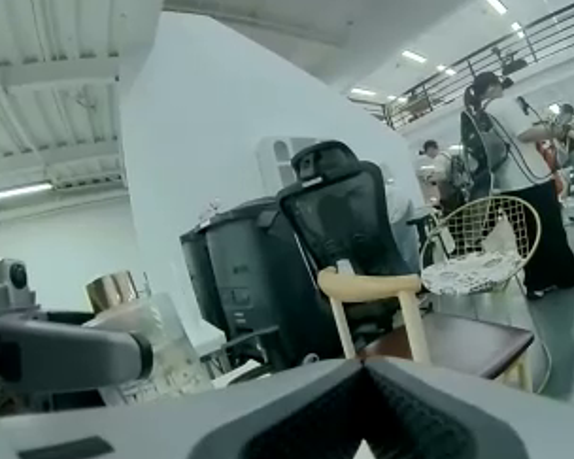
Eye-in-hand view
Q: Is the distance from the camera to the surface at (223, 174) smaller than the distance from the camera to the surface at (355, 70)? Yes or no?
A: Yes
Q: Please tell me the depth of the surface at (435, 55) as seen from the camera. Answer in a sentence.
A: I'd say 544 centimetres.
Q: Which one is closer to the lens, the surface at (546, 410) or the surface at (563, 323), in this image? Answer in a sentence.
A: That would be the surface at (546, 410).
